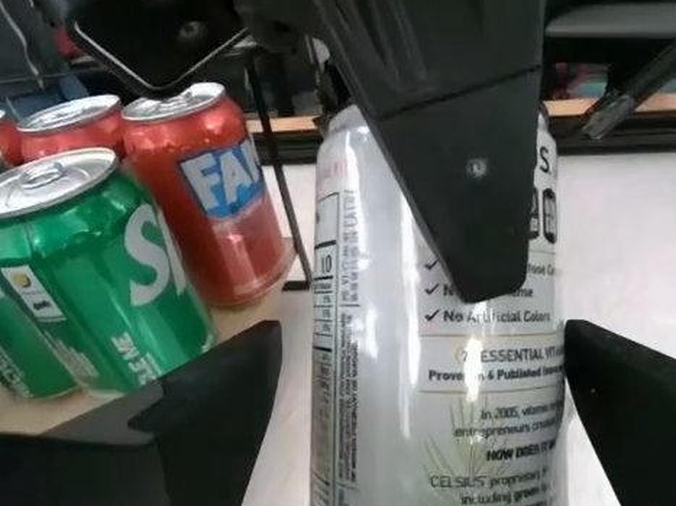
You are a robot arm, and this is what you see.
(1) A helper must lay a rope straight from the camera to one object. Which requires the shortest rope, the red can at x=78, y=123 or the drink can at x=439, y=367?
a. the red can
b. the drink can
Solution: b
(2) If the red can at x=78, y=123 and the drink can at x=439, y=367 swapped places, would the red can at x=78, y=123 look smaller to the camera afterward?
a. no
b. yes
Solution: a
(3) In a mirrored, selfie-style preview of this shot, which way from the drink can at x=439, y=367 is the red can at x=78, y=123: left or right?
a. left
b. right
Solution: b
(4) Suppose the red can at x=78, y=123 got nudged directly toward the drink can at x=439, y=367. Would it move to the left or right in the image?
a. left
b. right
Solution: b
